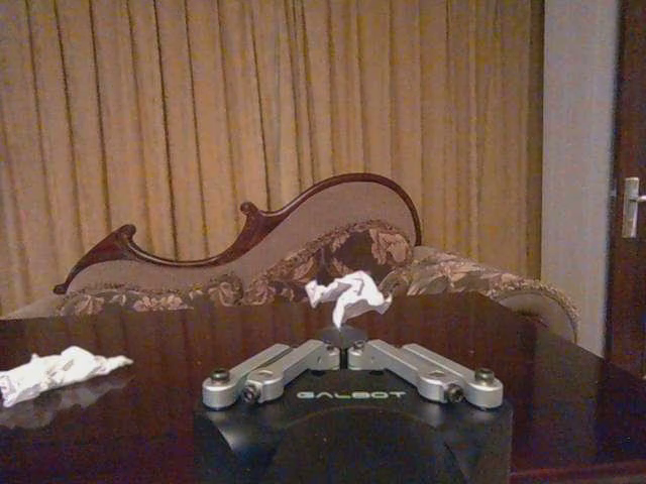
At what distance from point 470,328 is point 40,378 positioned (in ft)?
1.679

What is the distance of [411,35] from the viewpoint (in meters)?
2.326

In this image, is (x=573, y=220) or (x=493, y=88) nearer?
(x=573, y=220)

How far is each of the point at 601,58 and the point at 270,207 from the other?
1.731 meters

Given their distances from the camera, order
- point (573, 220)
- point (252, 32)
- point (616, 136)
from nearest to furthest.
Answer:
1. point (616, 136)
2. point (573, 220)
3. point (252, 32)

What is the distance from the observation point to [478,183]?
2.455m

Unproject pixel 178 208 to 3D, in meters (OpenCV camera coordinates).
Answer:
(-0.827, -0.213, 2.325)

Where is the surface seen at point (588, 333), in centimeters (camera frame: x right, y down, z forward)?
(123.7, 40.8, 178.8)

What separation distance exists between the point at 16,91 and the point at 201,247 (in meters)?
1.315

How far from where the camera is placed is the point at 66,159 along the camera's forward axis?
2.232 m

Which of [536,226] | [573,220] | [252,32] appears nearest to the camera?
[573,220]

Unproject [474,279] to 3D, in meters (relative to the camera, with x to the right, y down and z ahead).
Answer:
(0.471, 0.107, 1.185)

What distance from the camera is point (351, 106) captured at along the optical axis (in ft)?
7.681

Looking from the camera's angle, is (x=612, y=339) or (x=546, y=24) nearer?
(x=612, y=339)

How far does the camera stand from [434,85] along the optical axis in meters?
2.369

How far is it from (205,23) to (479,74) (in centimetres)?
163.8

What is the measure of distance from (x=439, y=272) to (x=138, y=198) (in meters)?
1.848

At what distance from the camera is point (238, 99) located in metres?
2.261

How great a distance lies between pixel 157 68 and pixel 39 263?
133.3 centimetres

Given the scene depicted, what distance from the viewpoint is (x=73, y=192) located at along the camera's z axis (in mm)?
2261

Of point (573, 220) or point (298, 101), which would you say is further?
point (298, 101)

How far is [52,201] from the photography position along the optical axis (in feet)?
7.415

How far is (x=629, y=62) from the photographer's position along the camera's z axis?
1523 mm
